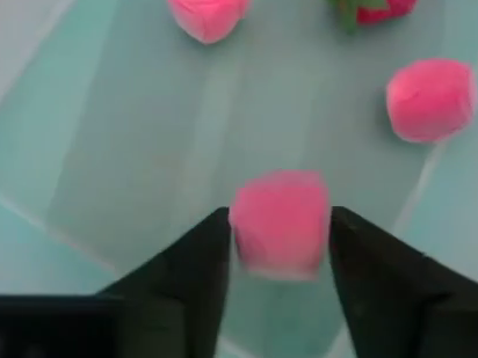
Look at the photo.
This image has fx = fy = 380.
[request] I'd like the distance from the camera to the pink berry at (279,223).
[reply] Estimated at 10.5 cm.
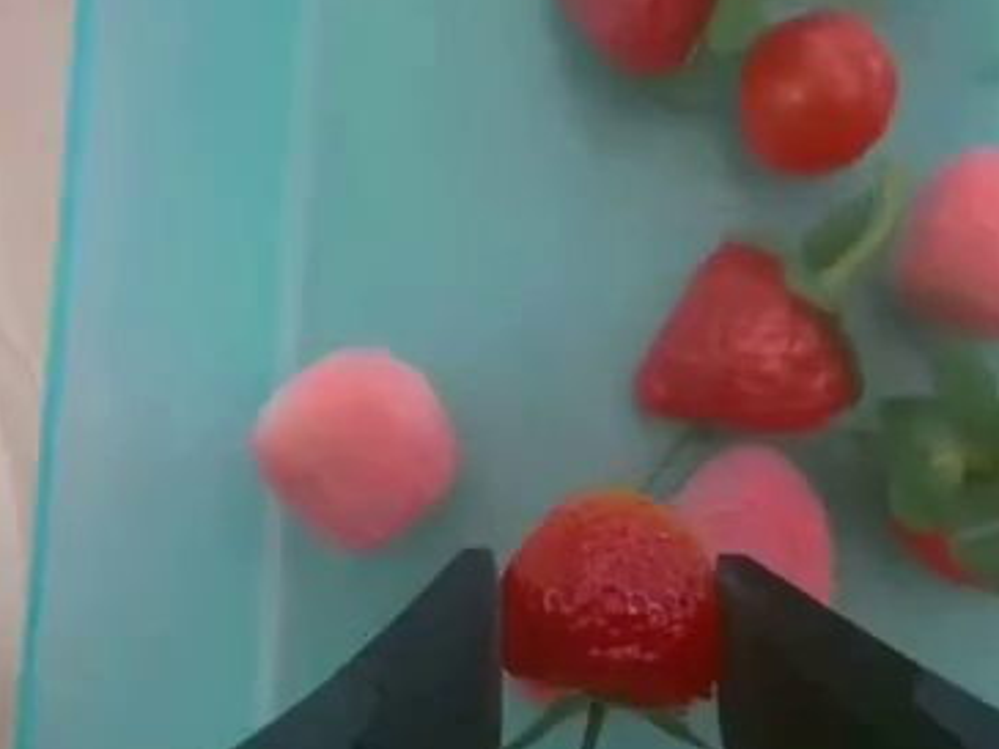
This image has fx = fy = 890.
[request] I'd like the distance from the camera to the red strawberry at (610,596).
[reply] Estimated at 9.1 cm.
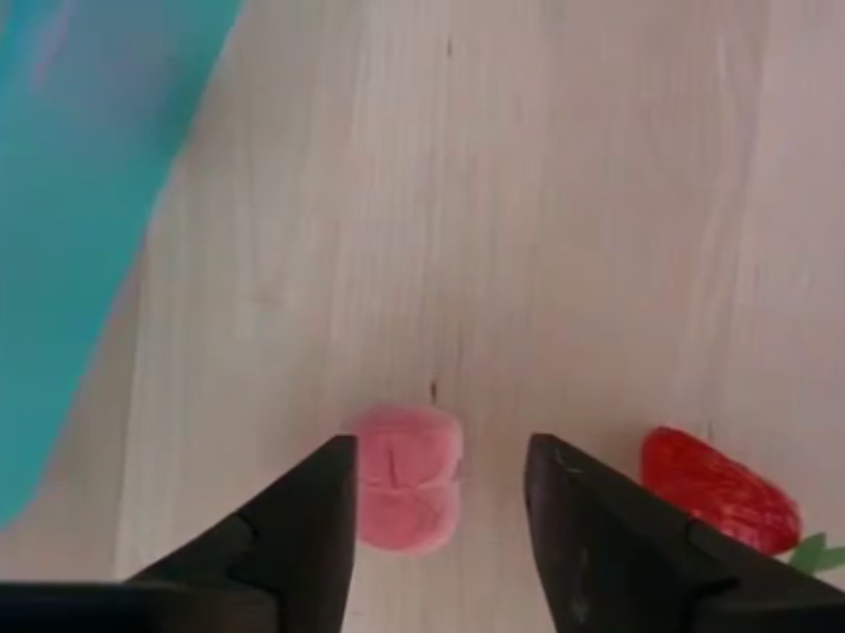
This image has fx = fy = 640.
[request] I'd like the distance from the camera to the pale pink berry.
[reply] Estimated at 12.9 cm.
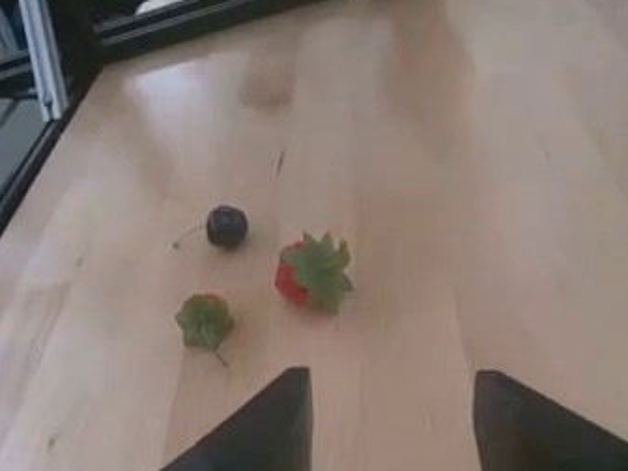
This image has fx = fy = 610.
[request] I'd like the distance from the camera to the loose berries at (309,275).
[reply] Estimated at 29.3 cm.
